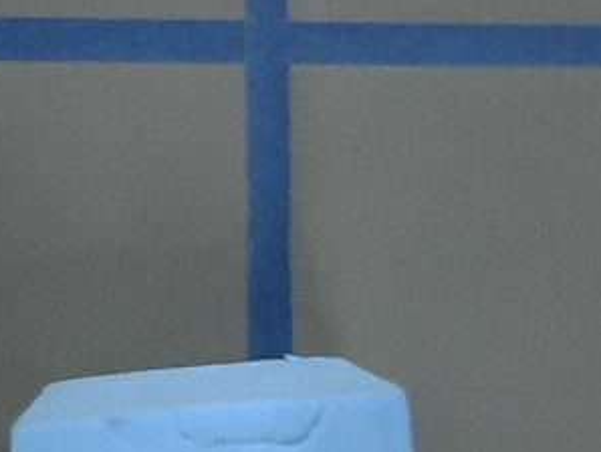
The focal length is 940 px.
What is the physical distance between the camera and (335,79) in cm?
22.2

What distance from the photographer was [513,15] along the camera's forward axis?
0.230 meters

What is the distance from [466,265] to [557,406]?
39 millimetres

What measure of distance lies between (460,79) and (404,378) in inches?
2.82

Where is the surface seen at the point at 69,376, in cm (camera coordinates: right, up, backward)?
(-5.2, -3.4, -21.2)

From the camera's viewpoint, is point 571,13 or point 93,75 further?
point 571,13

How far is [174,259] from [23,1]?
70 millimetres

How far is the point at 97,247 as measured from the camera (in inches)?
8.34

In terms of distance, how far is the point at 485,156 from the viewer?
0.228m

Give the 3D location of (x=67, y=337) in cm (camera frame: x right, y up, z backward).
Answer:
(-5.3, -2.6, -21.1)

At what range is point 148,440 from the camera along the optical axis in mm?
156

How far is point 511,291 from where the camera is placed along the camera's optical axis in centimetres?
22.9

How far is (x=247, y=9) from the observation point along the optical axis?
0.713ft

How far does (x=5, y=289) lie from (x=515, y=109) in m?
0.127

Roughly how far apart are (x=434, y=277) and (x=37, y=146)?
9.7 cm

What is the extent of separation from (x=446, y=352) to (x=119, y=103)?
0.313ft

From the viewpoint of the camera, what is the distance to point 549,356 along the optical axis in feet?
0.755

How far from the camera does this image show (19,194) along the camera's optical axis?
0.684 feet

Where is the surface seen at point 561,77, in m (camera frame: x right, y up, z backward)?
(0.062, 0.036, -0.230)
